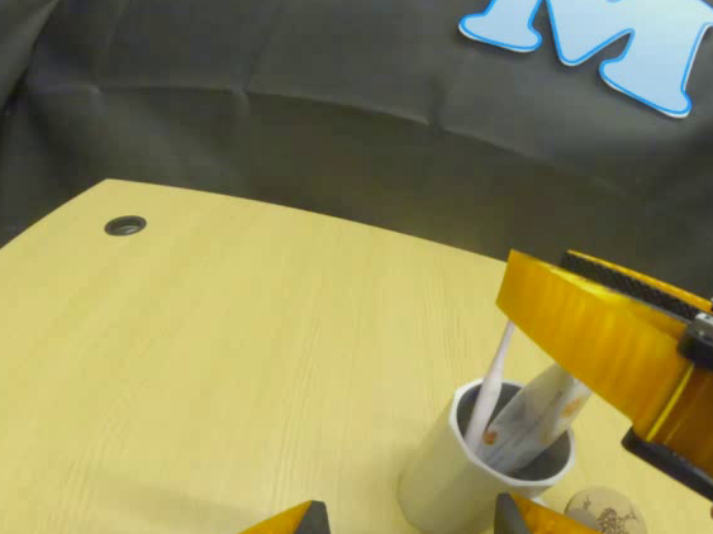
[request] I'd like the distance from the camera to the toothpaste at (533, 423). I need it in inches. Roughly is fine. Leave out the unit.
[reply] 7
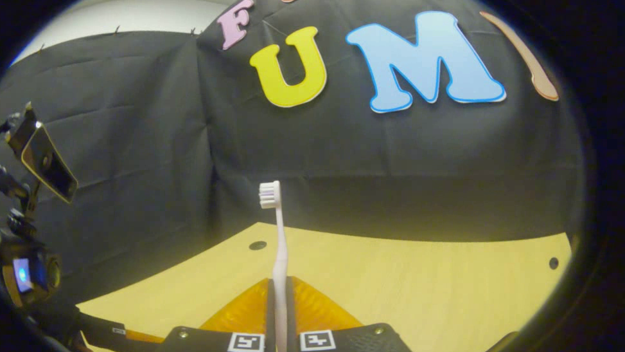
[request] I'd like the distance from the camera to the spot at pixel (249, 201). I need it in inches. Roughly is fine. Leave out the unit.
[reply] 32
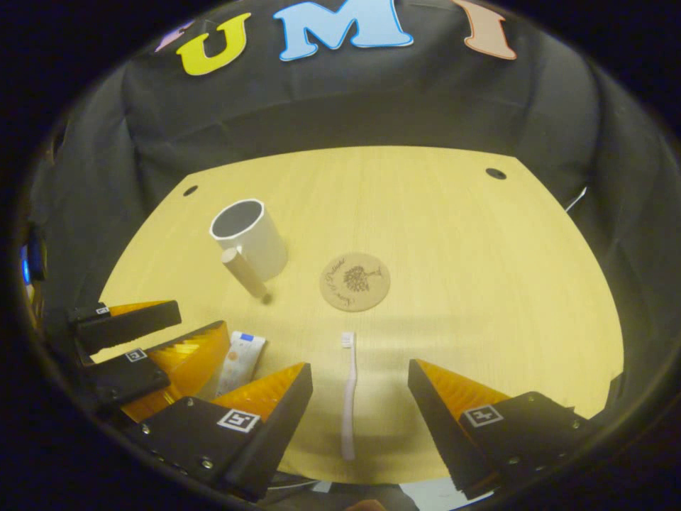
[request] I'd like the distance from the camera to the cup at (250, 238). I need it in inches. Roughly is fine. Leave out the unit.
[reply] 9
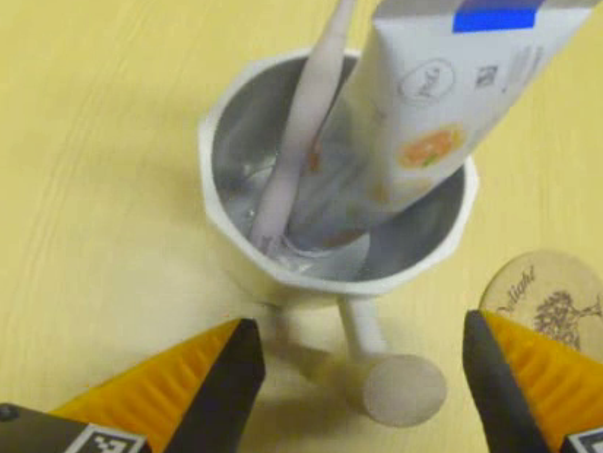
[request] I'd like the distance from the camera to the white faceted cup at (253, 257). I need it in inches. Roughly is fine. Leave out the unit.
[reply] 5
